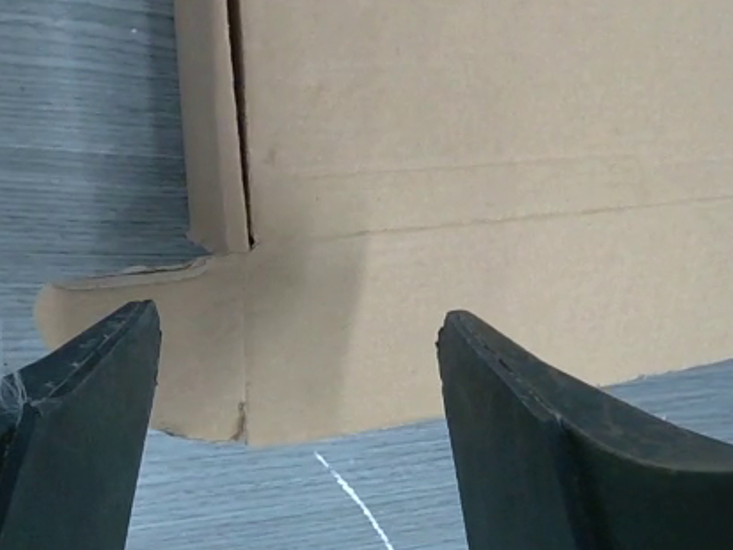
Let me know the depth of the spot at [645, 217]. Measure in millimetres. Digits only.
229

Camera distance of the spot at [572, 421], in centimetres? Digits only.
8.8

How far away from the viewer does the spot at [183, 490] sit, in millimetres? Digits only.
243

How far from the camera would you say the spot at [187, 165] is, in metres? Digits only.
0.209

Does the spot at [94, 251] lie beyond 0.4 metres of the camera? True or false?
false

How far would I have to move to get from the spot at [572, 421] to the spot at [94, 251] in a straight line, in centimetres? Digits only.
17.2

